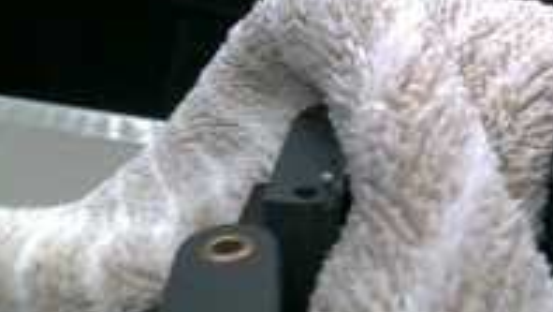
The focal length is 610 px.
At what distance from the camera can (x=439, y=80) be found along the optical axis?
8.4cm

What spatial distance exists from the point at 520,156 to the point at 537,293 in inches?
0.79

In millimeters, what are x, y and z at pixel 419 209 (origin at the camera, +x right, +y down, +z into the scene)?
(19, 7, 79)

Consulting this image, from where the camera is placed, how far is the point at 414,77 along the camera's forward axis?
3.34 inches

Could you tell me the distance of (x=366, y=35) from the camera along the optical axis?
93 mm

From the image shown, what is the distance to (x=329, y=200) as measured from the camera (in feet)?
0.274

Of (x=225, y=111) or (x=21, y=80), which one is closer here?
(x=225, y=111)

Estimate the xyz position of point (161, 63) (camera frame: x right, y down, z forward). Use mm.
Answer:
(-263, -221, 1503)

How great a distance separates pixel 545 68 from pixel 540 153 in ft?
0.043

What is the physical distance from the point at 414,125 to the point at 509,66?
0.066 ft

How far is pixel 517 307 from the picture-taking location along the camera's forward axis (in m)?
0.073

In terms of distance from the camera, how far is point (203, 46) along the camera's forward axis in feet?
4.989

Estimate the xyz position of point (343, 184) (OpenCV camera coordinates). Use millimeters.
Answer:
(10, 4, 88)

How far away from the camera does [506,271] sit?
7.4 centimetres

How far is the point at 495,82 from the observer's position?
0.287ft

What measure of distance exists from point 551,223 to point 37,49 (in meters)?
1.559

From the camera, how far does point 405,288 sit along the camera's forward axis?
7.6 centimetres

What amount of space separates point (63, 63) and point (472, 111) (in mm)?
1567

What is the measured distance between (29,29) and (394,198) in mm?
1553
